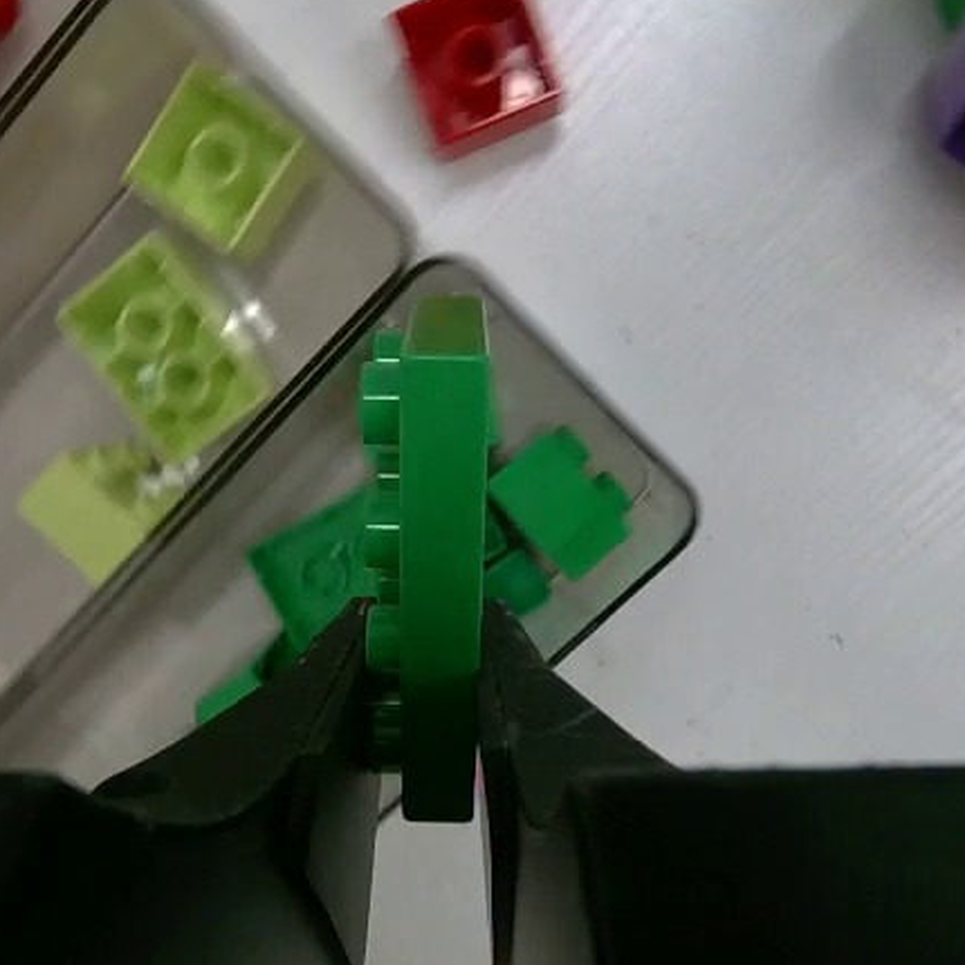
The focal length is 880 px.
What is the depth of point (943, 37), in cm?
20.8
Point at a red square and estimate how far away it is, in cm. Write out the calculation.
Pixel: (481, 68)
Edge pixels: (414, 83), (541, 37)
Size in pixels = √((541 - 414)² + (83 - 37)²) = 135 px
True size ≈ 3.0 cm
Depth = focal length · true size / size in pixels = 880 · 3.0 / 135 = 19.6 cm
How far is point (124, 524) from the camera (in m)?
0.212
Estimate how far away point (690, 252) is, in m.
0.222
